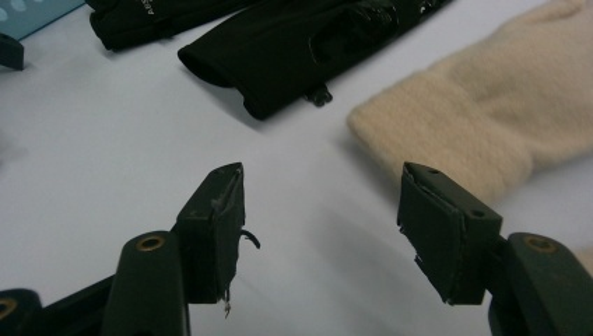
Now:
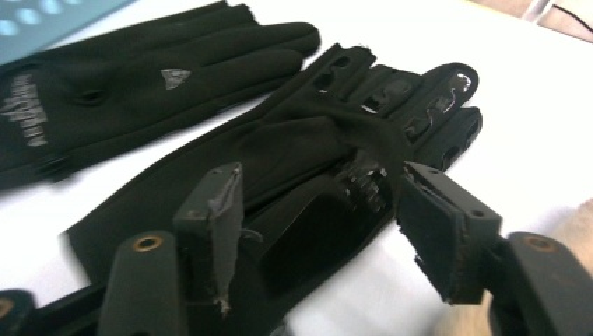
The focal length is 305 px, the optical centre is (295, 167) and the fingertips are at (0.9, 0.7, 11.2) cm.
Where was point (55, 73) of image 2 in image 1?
out of view
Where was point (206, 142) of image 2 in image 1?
[265, 4]
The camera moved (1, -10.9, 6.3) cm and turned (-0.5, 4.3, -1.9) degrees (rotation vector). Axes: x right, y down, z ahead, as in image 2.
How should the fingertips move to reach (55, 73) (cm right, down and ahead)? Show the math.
In image 1: out of view, so can't triangulate
Estimated depth ≈ 17.5 cm
Right of the camera ≈ -14.0 cm
Down from the camera ≈ -5.5 cm
From the fingertips = (right, down, depth) − fingertips = (-14.0, -5.5, 17.5) − (0.9, 0.7, 11.2) = (-14.9, -6.2, 6.3) cm
Between the fingers? no
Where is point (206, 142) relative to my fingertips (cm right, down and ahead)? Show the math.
In image 1: (265, 4)
Lens distortion: small
With the camera's turn undone = (265, 4) rotated by (0.5, -4.3, 1.9) degrees = (247, -2)
Disparity in y = -2 − 142 = -144 px
Pixels from centre = -2 − 167 = -169 px
Depth = (focal length × move down − pixels from centre × move ahead) ÷ disparity = (305 × (-10.9) − (-169) × 6.3) ÷ (-144) = (-3324.5 − (-1064.7)) ÷ (-144) = -2259.8 ÷ (-144) = 15.7 cm
Right of the camera = (x − centre x) × depth ÷ focal length = (206 − 295) × 15.7 ÷ 305 = -4.6 cm
Down from the camera = (y − centre y) × depth ÷ focal length = (142 − 167) × 15.7 ÷ 305 = -1.3 cm
From the fingertips = (right, down, depth) − fingertips = (-4.6, -1.3, 15.7) − (0.9, 0.7, 11.2) = (-5.5, -2.0, 4.5) cm
Between the fingers? no
